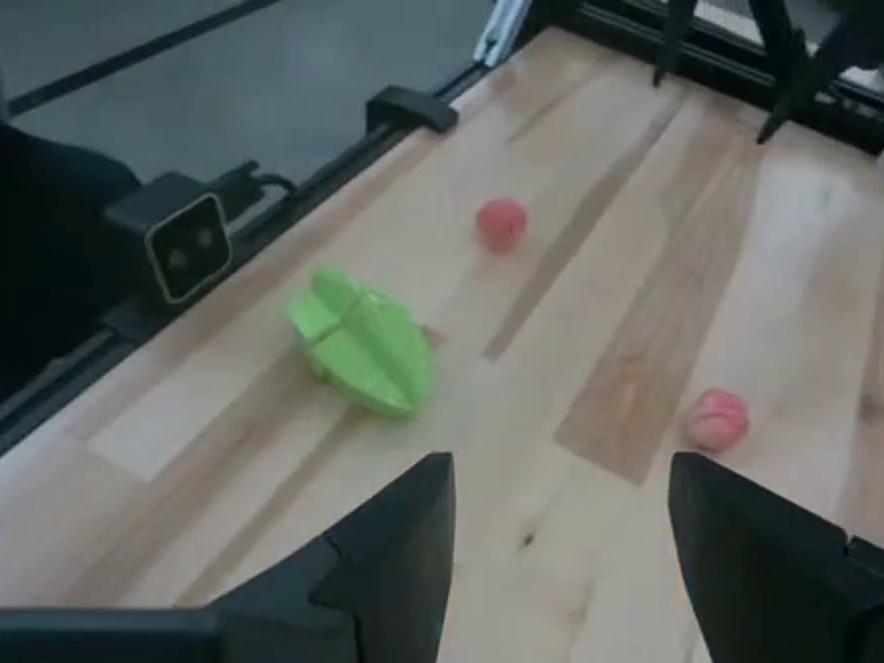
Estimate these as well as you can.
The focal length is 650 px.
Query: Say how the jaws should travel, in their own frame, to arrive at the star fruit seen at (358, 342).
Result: 7.2 centimeters left, 3.2 centimeters down, 17.0 centimeters forward
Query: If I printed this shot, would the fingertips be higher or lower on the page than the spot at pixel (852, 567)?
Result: Higher
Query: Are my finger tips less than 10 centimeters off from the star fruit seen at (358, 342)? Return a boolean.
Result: False
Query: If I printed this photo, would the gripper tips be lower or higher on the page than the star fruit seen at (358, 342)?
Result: Lower
